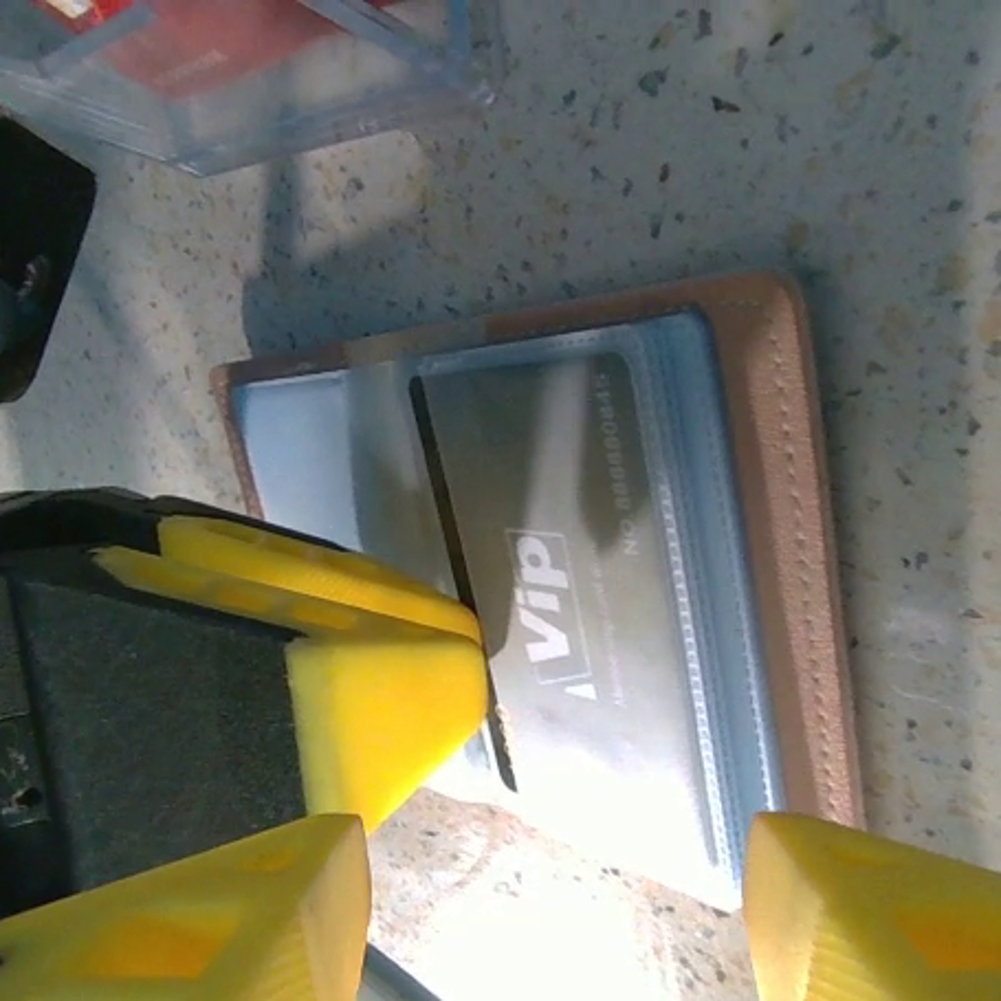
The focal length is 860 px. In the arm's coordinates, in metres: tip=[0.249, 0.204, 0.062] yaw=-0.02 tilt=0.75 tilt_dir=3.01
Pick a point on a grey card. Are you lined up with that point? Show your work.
Grey card: pixel (606, 595)
Going straight down, the gripper lands at: (765, 689)
Offset right in the image ≈ -0.028 m
Offset up in the image ≈ 0.007 m
Image right, in the arm's axes = (cos(yaw), sin(yaw)) = (cos(-0.02), sin(-0.02)) = (1.000, -0.020)
Image up, in the arm's axes = (-sin(yaw), cos(yaw)) = (0.020, 1.000)
Move = offset right × image right + offset up × image up = -0.028 × (1.000, -0.020) + 0.007 × (0.020, 1.000) = (-0.028, 0.008) m
Goal = tip + move = (0.249, 0.204) + (-0.028, 0.008) = (0.221, 0.212) m
Length of the move = √((-0.028)² + 0.008²) = 0.029 m
Lined up (within 0.02 m)? 0.029 ≥ 0.02, so no
